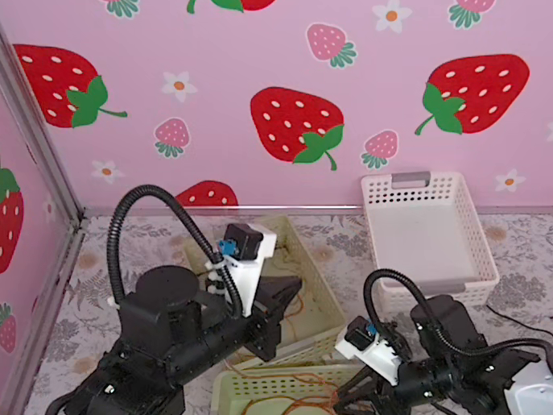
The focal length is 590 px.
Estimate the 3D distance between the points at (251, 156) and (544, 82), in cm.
56.2
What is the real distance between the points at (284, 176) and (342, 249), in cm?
18.9
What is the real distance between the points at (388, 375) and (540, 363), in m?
0.19
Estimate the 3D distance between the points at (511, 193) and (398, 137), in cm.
28.9
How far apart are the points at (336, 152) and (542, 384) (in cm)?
69.1
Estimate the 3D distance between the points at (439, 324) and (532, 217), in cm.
63.9
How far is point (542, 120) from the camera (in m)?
1.12
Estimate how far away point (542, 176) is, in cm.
121.7
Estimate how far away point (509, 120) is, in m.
1.11
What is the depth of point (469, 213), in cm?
113.9
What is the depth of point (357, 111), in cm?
109.4
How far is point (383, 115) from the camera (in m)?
1.10
